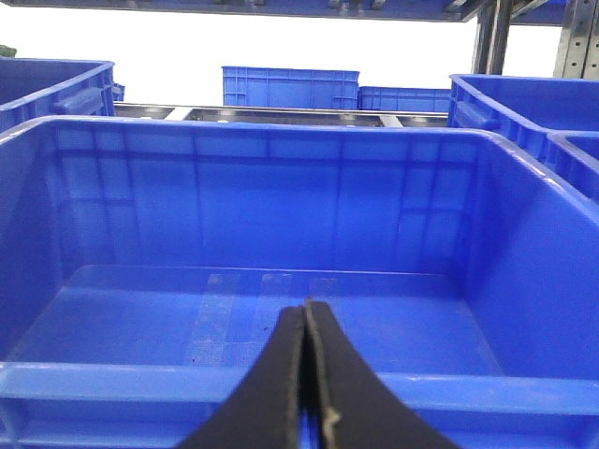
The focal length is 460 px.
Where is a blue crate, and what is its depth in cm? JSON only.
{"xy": [248, 86], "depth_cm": 146.2}
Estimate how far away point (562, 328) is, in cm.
30.6
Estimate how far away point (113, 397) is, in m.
0.149
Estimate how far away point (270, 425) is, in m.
0.066
